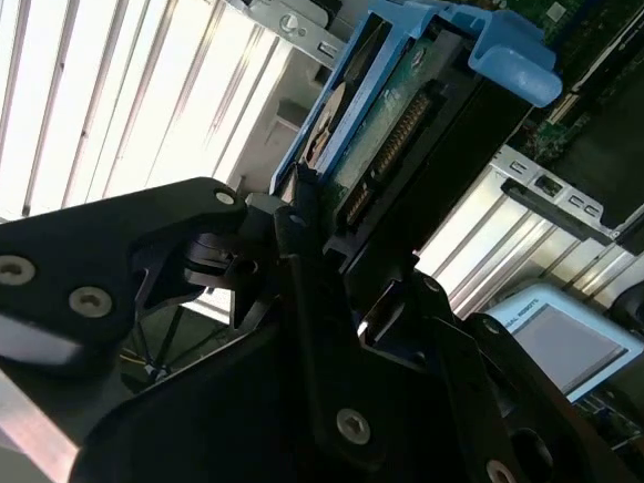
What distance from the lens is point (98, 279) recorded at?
0.071 meters

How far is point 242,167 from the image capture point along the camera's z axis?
0.480 metres

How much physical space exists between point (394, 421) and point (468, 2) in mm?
402

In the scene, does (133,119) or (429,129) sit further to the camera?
(133,119)

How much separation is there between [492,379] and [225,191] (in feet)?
0.265

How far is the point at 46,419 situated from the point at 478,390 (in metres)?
0.073

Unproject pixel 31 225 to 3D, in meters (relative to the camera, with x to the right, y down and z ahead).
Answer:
(-0.050, -0.003, 0.074)

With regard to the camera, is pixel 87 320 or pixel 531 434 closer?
pixel 87 320

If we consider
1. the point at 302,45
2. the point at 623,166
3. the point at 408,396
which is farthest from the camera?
the point at 623,166

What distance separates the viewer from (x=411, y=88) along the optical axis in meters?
0.121

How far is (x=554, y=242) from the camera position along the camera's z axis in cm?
53.6

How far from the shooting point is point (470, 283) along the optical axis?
0.570 meters

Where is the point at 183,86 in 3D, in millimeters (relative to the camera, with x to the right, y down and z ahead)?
(-140, -156, 439)

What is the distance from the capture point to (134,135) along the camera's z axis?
467mm

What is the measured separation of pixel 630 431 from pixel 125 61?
2316 mm

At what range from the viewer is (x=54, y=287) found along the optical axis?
0.066m

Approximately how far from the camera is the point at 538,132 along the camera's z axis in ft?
1.456

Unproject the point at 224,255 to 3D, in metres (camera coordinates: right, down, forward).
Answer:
(-0.024, 0.003, 0.108)

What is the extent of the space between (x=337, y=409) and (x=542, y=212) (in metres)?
0.335

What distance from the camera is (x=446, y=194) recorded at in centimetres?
12.0

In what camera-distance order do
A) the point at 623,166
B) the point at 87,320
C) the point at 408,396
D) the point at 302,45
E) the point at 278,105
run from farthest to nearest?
the point at 278,105 > the point at 623,166 > the point at 302,45 > the point at 408,396 > the point at 87,320

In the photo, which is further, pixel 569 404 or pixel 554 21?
pixel 554 21

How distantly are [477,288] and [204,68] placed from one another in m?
0.420
